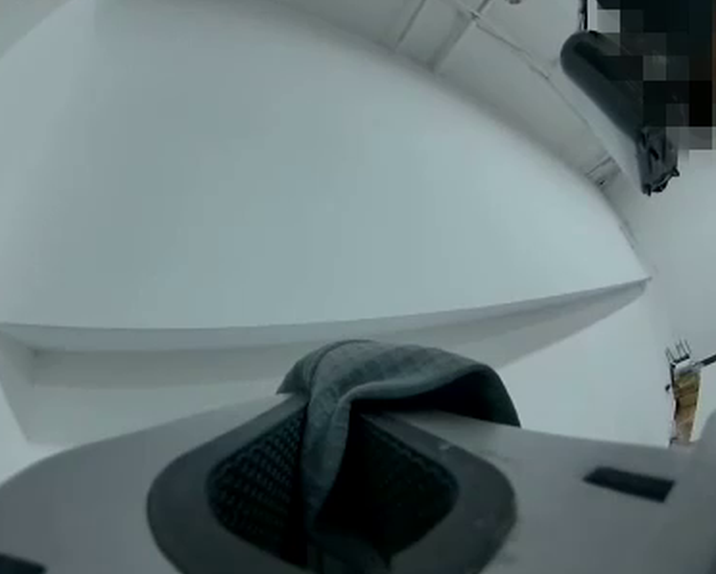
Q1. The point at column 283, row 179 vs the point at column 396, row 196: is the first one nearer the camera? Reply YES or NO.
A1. YES

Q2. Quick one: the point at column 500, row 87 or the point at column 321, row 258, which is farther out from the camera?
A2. The point at column 500, row 87

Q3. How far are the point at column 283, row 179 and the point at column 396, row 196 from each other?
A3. 26.7 centimetres

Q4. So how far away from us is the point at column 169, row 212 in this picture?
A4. 33.4 centimetres

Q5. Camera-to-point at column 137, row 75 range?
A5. 39.3 centimetres

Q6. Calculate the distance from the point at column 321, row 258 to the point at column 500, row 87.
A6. 227.2 centimetres

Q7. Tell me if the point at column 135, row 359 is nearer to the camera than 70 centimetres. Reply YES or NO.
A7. YES

